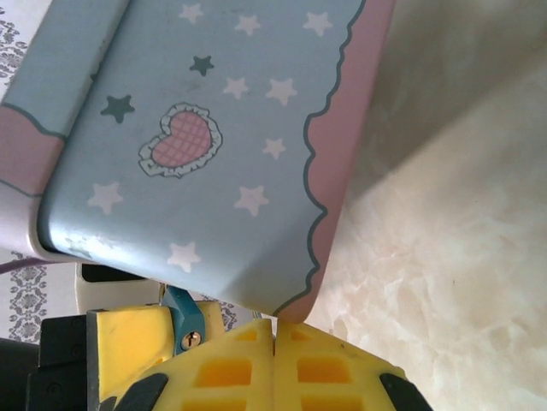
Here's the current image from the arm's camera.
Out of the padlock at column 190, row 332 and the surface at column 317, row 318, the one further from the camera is the surface at column 317, row 318.
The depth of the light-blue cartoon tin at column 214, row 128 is 7.5 centimetres.
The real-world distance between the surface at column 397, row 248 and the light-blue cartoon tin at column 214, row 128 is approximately 12.0 centimetres.
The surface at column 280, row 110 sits 7.5 centimetres from the camera.
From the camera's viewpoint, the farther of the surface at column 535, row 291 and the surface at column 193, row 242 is the surface at column 535, row 291.
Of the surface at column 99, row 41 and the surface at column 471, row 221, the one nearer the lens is the surface at column 99, row 41.
